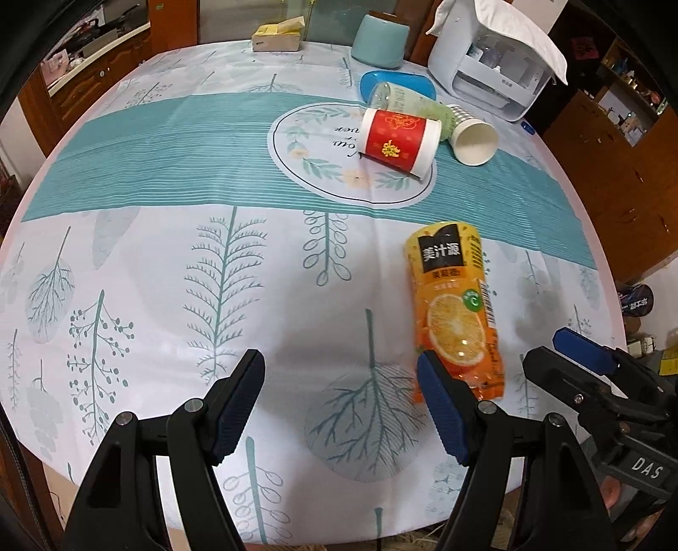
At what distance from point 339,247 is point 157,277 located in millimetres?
150

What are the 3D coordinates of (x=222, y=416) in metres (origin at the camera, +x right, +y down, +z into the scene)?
(-0.037, 0.042, 0.071)

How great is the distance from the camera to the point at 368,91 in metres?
0.29

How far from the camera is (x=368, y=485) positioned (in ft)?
0.47

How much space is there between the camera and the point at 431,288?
161mm

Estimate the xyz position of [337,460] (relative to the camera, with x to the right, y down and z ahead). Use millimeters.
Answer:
(0, 116, 148)

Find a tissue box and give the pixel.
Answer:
[276,36]

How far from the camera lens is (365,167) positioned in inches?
10.00

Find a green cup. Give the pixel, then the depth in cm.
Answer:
[406, 101], 24.1 cm

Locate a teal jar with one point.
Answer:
[379, 40]

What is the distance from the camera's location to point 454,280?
15.4 centimetres

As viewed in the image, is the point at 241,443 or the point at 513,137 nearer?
the point at 241,443

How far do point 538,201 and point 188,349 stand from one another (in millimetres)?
511

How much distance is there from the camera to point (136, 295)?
0.16 m

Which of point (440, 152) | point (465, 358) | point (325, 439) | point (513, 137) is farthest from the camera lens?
point (513, 137)

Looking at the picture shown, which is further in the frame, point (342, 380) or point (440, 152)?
point (440, 152)

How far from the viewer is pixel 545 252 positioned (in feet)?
0.91

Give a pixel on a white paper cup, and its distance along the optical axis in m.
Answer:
(472,135), 0.272 m

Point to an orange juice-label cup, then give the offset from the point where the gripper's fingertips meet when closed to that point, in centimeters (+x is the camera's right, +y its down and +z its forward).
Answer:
(456,309), offset (7.2, -2.2, 1.5)

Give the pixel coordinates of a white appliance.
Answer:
(492, 63)

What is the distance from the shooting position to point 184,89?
27.4 centimetres

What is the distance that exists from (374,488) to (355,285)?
0.15 meters

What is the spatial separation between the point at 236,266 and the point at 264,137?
0.535ft
